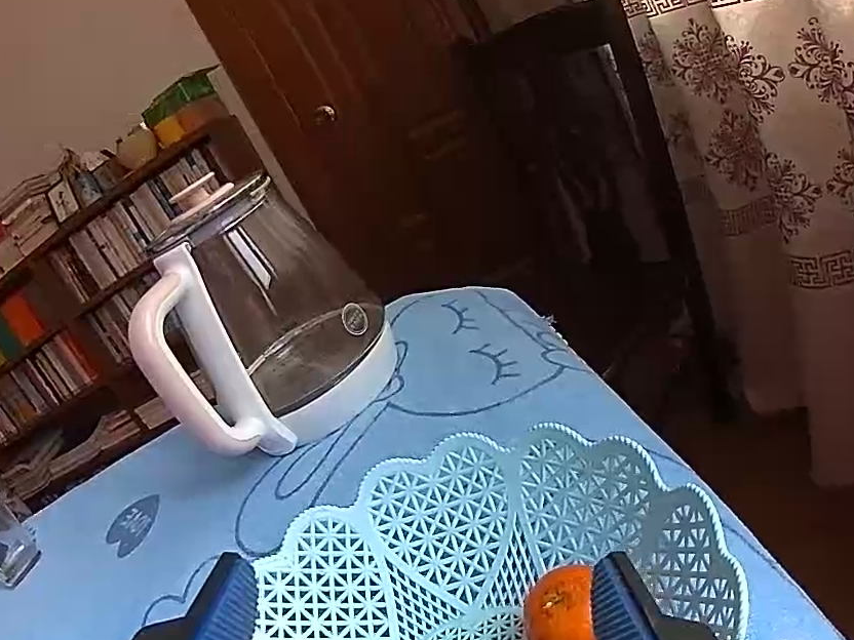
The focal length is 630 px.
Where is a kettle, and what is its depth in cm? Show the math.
Position in the image: (290, 341)
Endpoints: (164, 230), (338, 426)
Apparent size = sqrt((338 - 164)**2 + (426 - 230)**2) = 262 px
True size ~ 19.2 cm
Depth = focal length * true size / apparent size = 630 * 19.2 / 262 = 46.2 cm
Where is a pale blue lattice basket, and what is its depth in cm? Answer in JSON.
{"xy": [399, 586], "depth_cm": 28.5}
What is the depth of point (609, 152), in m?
1.130
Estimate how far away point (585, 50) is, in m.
0.965
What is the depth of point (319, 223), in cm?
201.0
